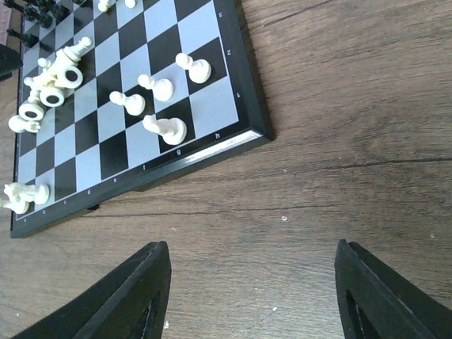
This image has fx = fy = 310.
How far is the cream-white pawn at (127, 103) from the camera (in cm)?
21.6
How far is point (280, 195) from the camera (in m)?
0.181
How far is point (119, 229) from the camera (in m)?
0.244
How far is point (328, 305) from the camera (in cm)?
15.7
